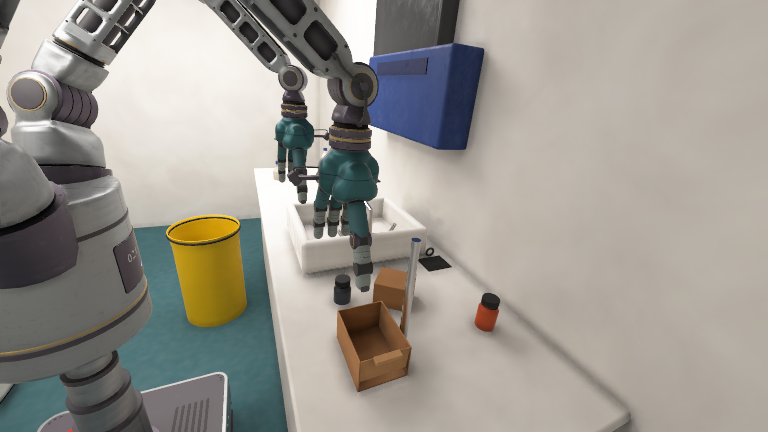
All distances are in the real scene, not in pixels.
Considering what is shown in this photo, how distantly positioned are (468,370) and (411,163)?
3.542 ft

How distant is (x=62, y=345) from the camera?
0.689 metres

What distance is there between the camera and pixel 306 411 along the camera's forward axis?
678 mm

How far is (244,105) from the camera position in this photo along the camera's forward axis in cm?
312.0

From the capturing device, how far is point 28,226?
559 mm

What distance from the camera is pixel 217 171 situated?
3.256 m

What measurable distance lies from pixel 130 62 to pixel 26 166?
114.13 inches

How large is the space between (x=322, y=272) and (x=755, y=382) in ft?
3.711

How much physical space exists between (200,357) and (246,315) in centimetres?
38.8

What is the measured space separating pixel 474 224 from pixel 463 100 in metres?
0.481

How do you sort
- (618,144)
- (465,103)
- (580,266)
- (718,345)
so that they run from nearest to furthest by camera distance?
(718,345), (618,144), (580,266), (465,103)

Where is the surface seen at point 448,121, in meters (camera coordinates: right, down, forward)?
(0.244, -0.358, 1.129)

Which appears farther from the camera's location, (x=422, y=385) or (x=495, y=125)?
(x=495, y=125)

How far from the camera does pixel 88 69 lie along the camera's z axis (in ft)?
2.540

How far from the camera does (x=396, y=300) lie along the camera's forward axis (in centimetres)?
100.1

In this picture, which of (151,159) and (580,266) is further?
(151,159)

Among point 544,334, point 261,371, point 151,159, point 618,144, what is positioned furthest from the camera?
point 151,159

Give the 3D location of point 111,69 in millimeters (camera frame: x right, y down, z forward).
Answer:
(-2388, -1284, 2610)

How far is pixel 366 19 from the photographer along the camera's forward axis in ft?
6.586

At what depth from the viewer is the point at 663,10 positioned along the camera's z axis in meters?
0.620

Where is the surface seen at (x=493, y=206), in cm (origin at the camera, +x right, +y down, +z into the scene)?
(40.6, -3.5, 110.3)

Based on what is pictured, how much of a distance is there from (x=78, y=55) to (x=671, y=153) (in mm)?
1410

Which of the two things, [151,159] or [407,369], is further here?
[151,159]
